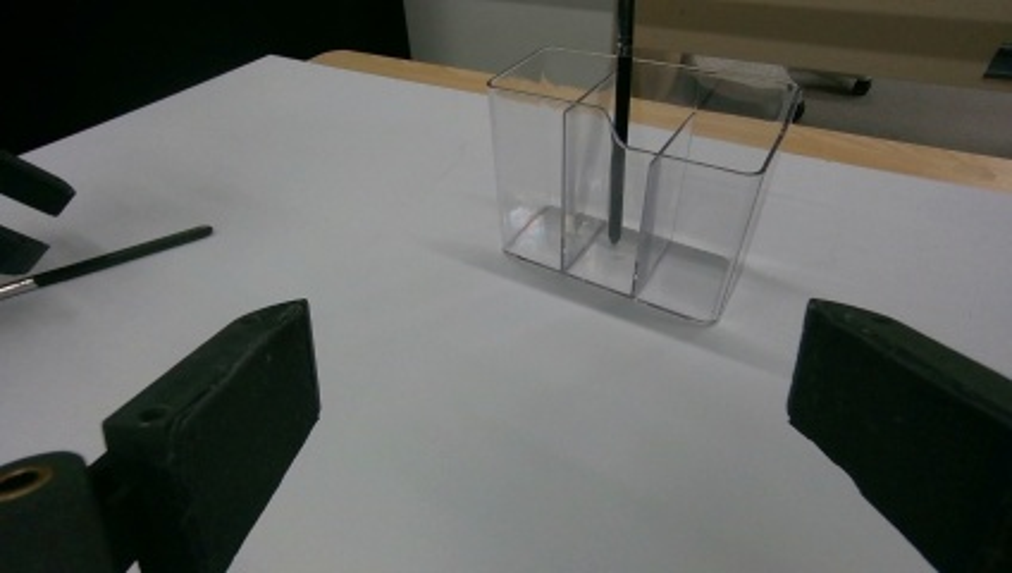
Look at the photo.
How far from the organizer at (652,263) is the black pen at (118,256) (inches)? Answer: 12.8
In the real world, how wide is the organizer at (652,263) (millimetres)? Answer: 126
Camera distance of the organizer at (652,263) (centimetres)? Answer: 25.0
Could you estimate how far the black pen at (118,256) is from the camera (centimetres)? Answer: 32.5
